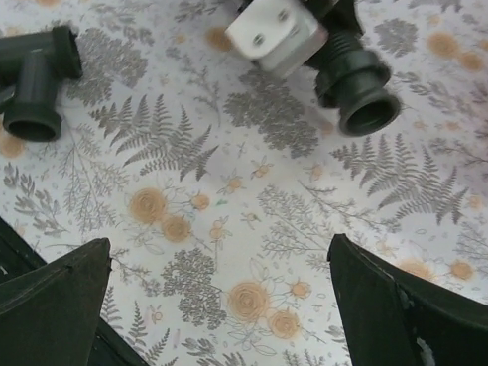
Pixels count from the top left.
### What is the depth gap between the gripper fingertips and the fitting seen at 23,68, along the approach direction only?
29.8 cm

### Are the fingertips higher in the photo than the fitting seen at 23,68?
no

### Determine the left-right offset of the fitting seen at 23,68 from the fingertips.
left 21.9 cm

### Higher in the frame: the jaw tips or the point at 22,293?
the jaw tips

